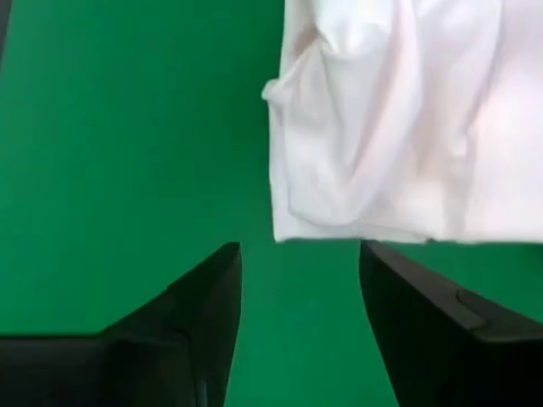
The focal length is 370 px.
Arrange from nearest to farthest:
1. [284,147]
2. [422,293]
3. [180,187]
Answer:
[422,293] < [284,147] < [180,187]

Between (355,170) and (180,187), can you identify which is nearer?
(355,170)

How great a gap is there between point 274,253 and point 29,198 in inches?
4.74

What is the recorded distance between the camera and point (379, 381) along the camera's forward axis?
0.209 m

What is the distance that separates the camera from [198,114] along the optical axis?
160 mm

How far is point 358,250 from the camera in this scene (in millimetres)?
181

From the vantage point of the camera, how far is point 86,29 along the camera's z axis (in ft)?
0.486

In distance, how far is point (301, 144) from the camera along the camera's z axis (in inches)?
5.33

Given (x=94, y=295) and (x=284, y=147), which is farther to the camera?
(x=94, y=295)

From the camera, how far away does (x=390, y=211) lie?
155mm

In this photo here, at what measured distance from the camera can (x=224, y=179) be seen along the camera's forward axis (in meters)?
0.169

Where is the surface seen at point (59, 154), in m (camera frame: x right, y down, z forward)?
(-0.097, -0.023, 0.166)

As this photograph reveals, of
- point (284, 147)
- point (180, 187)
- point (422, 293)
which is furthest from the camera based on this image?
point (180, 187)

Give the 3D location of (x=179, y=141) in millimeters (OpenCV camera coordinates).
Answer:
(-41, -28, 164)

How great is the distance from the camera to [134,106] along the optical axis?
0.159m

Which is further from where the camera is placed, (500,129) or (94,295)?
(94,295)

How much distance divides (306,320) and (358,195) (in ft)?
0.285

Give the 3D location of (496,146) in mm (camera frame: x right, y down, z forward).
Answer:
(94, -24, 154)

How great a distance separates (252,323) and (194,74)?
0.421 ft

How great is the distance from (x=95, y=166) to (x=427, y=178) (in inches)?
5.78

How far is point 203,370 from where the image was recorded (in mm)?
64

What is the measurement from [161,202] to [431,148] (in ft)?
0.400

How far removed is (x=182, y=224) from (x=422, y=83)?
0.121m
